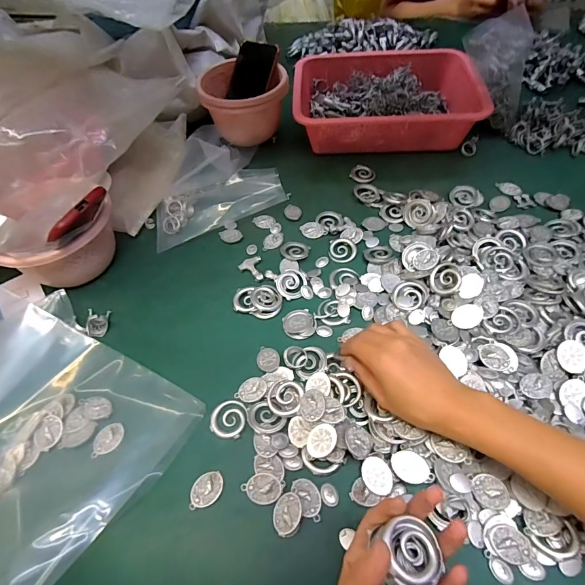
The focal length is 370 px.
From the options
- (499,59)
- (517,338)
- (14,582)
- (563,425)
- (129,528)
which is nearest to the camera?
(14,582)

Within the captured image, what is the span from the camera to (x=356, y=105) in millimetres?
655

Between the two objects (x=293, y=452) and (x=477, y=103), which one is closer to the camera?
(x=293, y=452)

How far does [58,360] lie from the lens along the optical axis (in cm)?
43.6

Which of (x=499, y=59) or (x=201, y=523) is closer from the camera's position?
(x=201, y=523)

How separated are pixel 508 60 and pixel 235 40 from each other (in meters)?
0.56

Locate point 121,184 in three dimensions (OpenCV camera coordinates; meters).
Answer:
(-0.271, -0.171, 0.590)

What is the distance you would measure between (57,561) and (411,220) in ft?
1.72

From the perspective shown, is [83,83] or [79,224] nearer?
[79,224]

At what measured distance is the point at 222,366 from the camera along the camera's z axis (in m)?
0.41

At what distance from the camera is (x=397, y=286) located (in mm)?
457

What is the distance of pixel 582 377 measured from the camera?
1.213ft

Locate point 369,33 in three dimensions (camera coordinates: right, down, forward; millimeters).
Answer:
(167, -562, 808)

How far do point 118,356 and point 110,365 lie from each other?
0.01 m

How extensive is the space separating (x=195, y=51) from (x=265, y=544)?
0.74 m

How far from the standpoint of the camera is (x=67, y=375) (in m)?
0.43

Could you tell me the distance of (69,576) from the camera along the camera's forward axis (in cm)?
29.4

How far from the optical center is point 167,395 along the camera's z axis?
1.290 feet

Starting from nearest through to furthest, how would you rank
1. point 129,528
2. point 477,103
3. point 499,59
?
point 129,528
point 477,103
point 499,59

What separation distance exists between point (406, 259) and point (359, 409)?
202 mm

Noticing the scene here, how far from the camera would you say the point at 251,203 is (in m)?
0.52

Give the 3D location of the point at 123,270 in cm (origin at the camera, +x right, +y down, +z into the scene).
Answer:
(-23.1, -3.0, 51.0)

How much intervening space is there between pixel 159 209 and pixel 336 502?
46.0 cm
